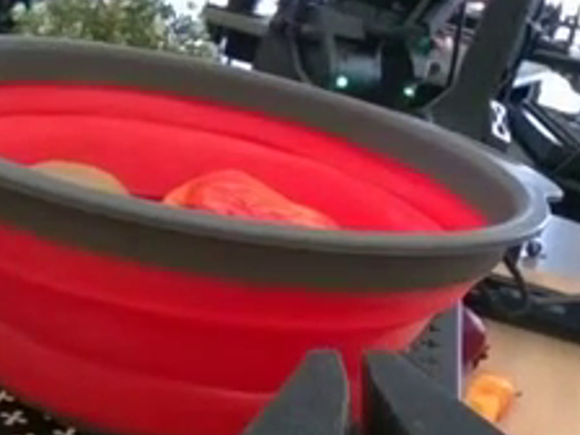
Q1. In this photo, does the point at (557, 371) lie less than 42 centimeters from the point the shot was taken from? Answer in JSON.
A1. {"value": false}

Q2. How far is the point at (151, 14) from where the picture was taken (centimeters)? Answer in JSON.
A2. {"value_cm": 62.6}

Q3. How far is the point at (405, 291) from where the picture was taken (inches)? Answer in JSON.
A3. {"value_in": 7.4}

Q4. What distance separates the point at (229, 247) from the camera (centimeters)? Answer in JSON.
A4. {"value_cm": 16.8}

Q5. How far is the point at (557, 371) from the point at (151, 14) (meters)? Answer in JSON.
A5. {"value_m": 0.427}

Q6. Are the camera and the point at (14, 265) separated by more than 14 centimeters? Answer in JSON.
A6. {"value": true}

